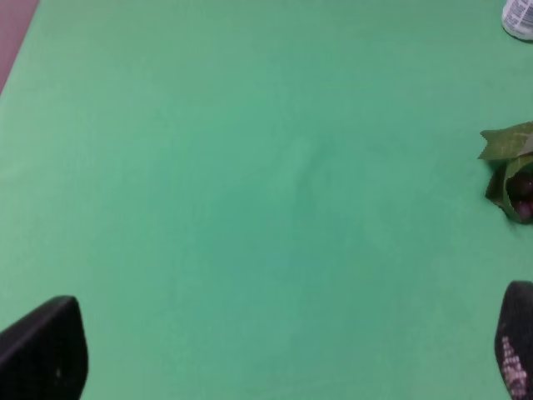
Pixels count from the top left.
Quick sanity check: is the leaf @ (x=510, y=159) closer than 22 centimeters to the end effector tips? no
